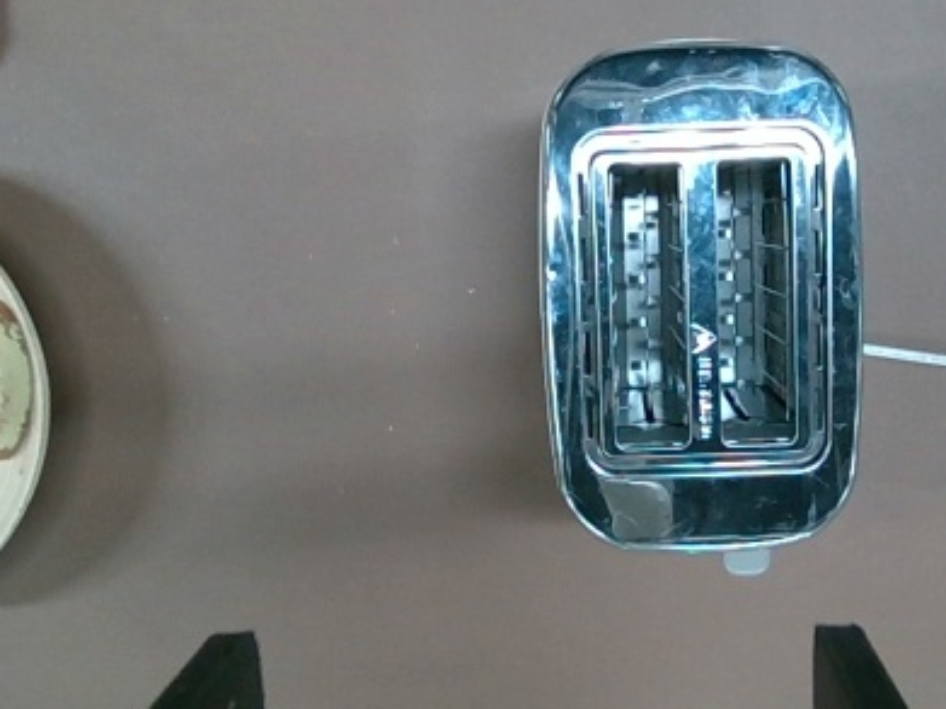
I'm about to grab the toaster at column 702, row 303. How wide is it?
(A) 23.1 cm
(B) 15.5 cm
B
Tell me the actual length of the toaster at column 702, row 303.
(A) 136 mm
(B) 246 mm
B
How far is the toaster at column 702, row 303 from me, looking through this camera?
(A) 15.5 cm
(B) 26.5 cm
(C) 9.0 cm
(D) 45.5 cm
D
